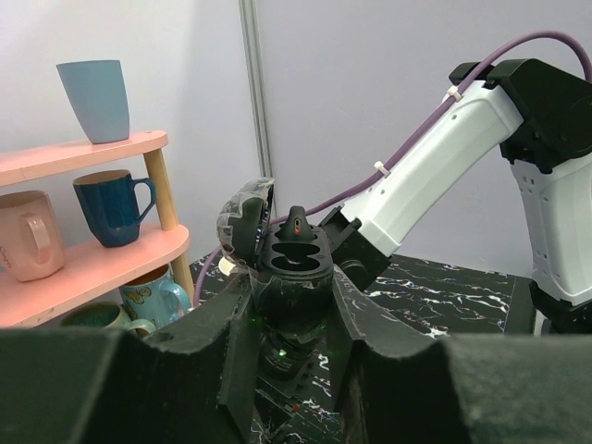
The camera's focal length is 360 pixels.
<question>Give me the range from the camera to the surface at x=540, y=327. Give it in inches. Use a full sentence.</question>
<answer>Measured from the camera, the surface at x=540, y=327 is 23.9 inches away.</answer>
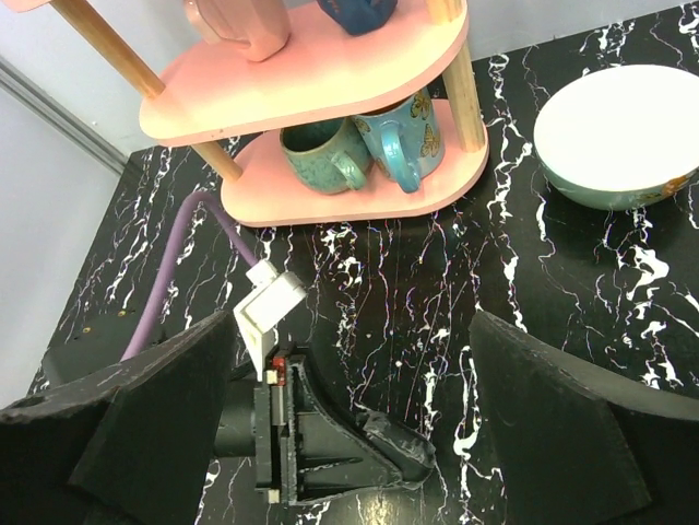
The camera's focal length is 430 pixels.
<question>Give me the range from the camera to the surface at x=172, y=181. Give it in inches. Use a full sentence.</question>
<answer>Measured from the camera, the surface at x=172, y=181 is 30.5 inches away.</answer>
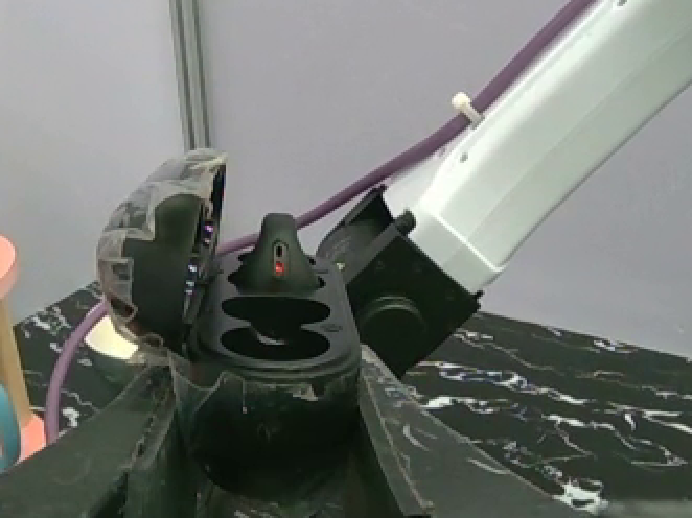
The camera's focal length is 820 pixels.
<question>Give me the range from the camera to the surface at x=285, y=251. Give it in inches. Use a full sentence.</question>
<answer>Measured from the camera, the surface at x=285, y=251 is 4.8 inches away.</answer>
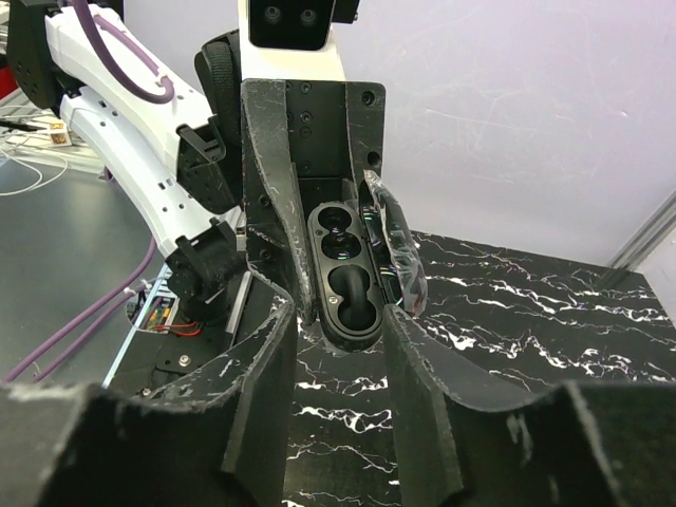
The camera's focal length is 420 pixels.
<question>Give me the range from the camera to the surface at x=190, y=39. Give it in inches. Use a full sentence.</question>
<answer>Measured from the camera, the surface at x=190, y=39 is 25.2 inches away.</answer>
